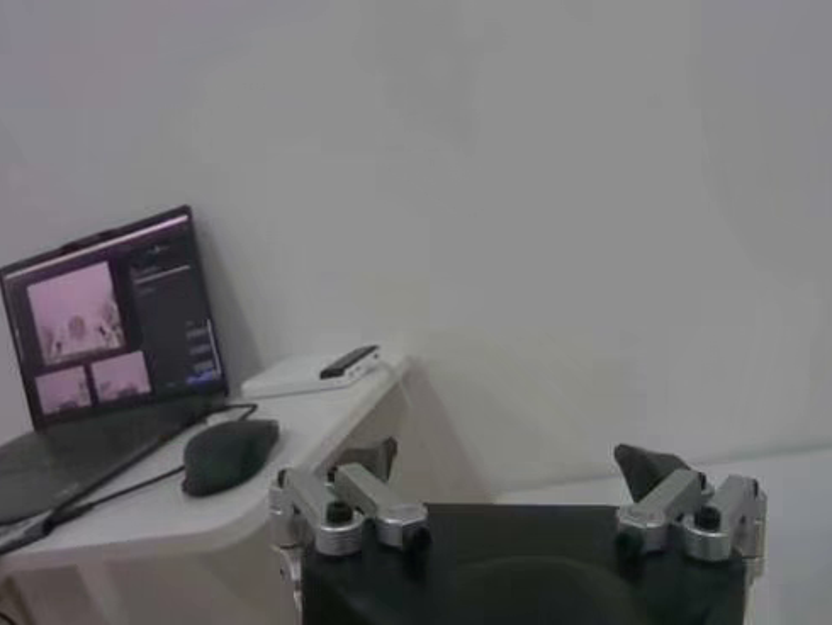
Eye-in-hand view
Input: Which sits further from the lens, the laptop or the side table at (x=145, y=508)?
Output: The laptop
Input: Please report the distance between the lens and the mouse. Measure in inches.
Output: 17.4 in
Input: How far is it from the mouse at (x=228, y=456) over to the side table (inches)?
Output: 3.2 in
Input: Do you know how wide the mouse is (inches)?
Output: 3.2 in
